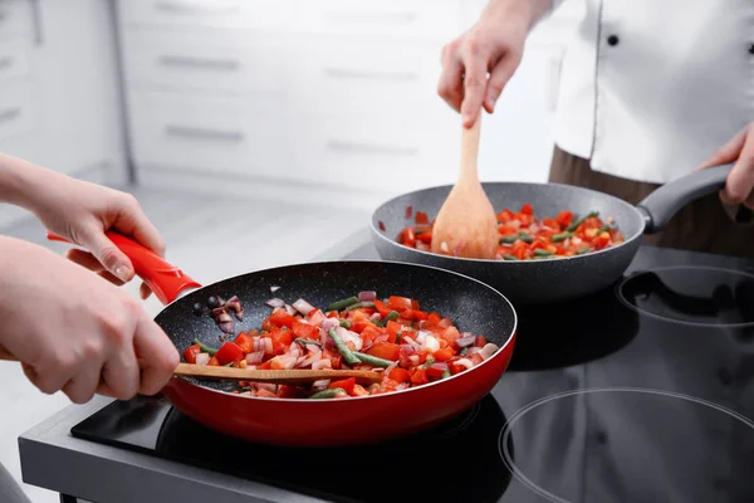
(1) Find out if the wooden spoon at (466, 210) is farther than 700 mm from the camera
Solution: yes
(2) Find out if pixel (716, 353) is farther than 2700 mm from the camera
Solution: no
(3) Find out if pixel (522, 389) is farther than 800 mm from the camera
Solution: yes
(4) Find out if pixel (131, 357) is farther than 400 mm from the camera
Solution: yes
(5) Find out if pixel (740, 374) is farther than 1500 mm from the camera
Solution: no
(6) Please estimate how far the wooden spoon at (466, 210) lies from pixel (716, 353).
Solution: 285 mm
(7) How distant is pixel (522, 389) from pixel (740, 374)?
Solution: 188 mm
